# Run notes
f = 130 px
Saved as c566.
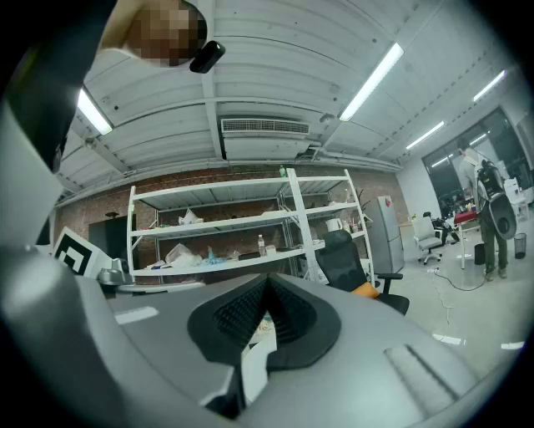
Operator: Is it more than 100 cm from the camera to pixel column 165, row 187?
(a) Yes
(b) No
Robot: a
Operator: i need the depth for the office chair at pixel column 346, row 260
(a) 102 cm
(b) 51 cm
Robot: a
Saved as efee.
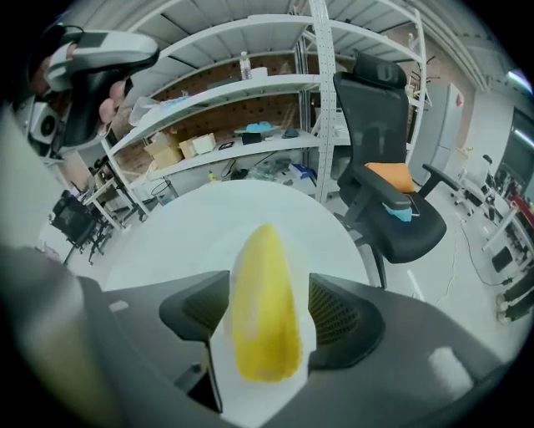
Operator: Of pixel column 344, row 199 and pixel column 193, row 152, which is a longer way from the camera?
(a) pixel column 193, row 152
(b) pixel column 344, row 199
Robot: a
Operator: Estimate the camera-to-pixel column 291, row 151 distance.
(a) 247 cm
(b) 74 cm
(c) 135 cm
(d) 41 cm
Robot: c
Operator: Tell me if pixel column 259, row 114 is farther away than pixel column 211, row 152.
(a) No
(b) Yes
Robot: b
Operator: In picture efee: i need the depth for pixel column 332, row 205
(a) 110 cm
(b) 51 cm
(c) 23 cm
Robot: a
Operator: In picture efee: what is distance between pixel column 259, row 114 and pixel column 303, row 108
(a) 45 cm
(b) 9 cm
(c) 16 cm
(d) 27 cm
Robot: a
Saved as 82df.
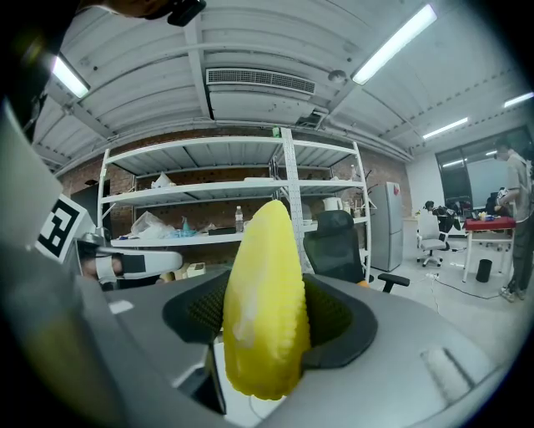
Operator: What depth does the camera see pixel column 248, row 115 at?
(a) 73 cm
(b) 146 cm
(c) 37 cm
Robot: b
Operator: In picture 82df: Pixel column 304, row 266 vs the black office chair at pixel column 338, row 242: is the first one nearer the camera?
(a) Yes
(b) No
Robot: b
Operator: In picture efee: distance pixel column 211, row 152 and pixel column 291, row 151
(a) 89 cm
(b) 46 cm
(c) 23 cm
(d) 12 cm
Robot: a
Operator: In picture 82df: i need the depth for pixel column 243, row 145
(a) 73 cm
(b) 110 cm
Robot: b
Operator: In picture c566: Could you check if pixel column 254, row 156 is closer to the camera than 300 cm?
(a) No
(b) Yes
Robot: b
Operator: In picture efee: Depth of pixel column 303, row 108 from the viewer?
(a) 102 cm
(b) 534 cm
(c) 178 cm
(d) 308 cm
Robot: a
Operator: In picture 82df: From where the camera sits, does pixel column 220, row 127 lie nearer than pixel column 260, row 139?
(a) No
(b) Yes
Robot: a
